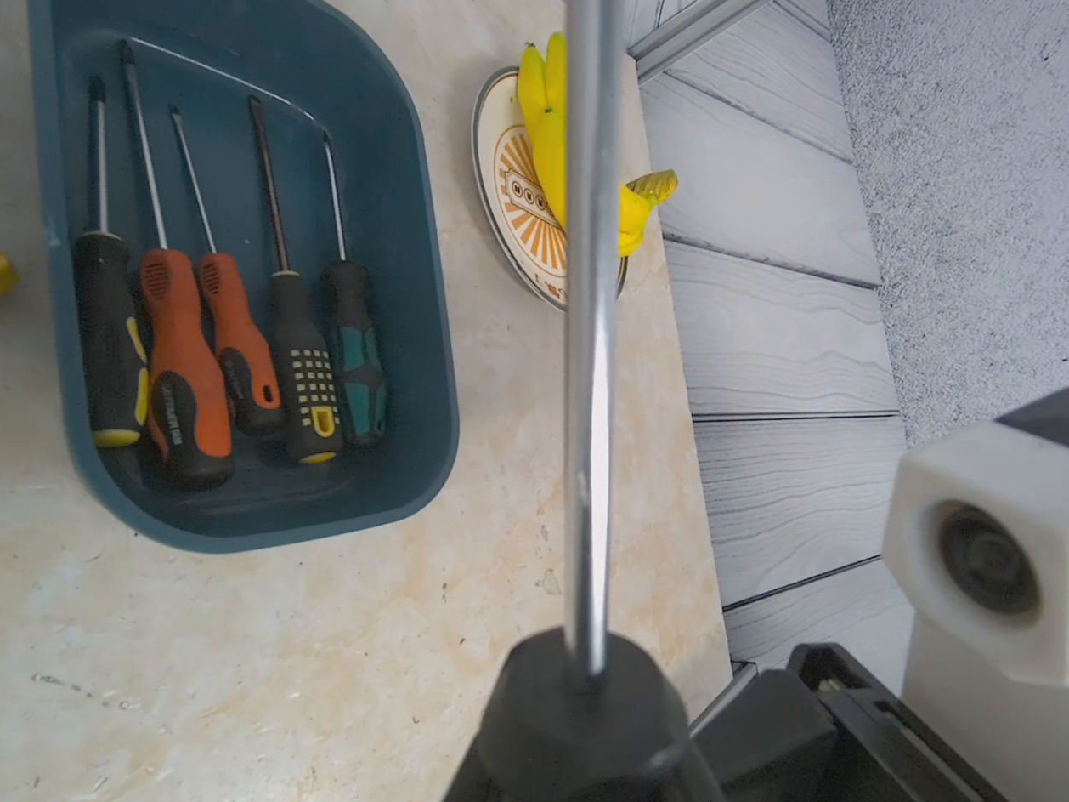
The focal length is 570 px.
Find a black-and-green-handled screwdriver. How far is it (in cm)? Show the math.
Pixel: (361, 379)
Endpoints: (323, 136), (370, 446)
Span in the image = sqrt((370 - 323)**2 + (446 - 136)**2) = 314 px
Real span ~ 17.6 cm
Distance from the camera = focal length * real span / span in the image = 570 * 17.6 / 314 = 31.9 cm
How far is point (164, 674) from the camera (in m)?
0.25
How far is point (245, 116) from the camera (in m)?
0.31
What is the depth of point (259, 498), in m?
0.28
